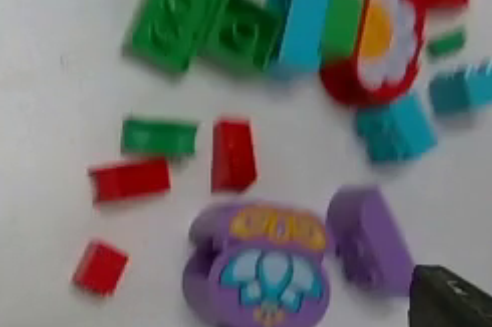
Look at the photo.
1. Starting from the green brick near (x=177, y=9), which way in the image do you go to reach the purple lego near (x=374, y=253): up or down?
down
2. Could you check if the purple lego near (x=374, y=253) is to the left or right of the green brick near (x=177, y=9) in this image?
right
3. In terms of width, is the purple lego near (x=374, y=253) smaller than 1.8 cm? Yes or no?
No
